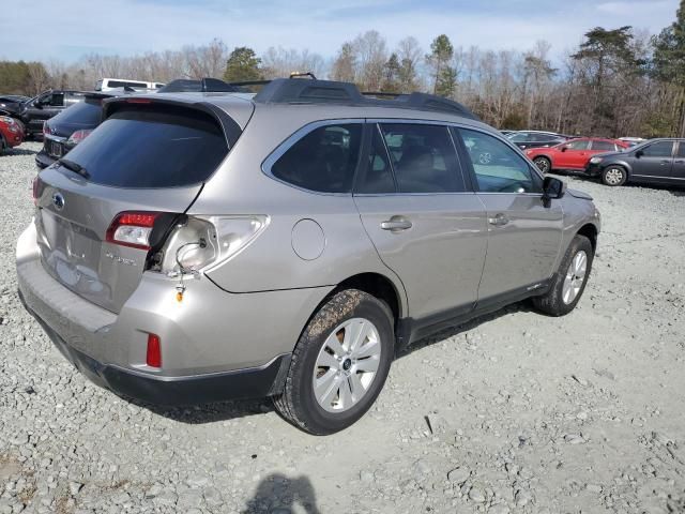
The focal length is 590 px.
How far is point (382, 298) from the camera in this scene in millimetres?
3502

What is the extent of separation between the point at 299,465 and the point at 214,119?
1.78 metres

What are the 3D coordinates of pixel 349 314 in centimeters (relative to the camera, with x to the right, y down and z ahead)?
(4, 30, 314)

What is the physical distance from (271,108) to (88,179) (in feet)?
3.27

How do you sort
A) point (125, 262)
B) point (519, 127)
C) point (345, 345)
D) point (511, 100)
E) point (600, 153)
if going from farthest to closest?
point (511, 100) → point (519, 127) → point (600, 153) → point (345, 345) → point (125, 262)

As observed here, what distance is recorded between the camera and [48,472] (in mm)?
2826

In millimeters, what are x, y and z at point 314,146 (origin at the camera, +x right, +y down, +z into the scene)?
(-149, -582, 3123)

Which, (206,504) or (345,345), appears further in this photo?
(345,345)

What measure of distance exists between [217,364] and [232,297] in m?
0.32

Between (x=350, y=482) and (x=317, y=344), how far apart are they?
2.28 feet

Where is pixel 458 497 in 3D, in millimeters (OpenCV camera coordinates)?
(563, 1165, 2881)

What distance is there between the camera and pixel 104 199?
2756 millimetres

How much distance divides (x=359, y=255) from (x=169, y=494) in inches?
57.6

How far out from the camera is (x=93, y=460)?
2953 millimetres

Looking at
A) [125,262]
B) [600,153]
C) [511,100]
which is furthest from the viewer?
[511,100]

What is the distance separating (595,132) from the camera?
181 feet

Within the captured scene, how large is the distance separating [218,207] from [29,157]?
592 inches

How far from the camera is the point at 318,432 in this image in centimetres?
321

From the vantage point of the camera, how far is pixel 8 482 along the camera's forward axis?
8.95ft

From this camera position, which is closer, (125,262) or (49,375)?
(125,262)

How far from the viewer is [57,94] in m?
19.5

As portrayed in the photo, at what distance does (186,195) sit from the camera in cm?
263

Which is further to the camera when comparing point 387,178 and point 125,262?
point 387,178
